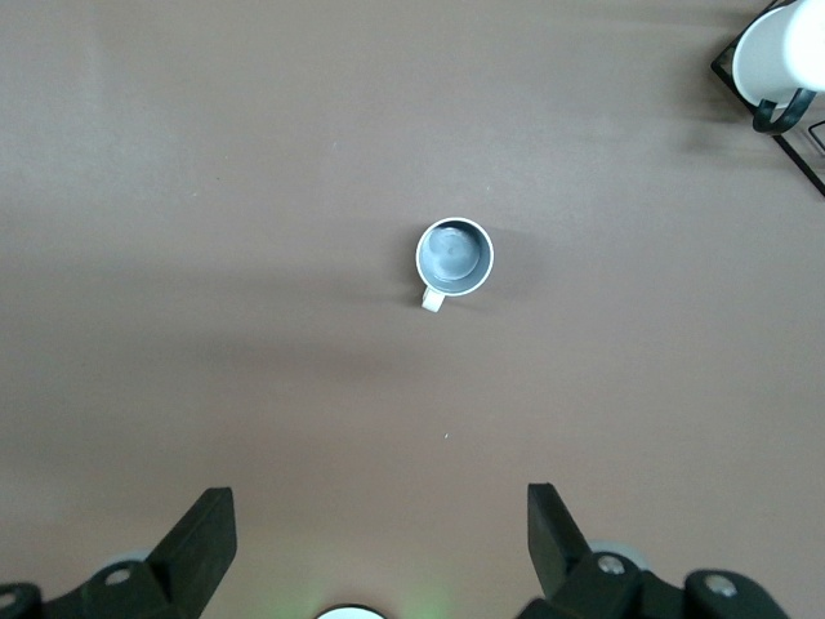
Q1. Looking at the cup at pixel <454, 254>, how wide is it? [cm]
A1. Approximately 9.1 cm.

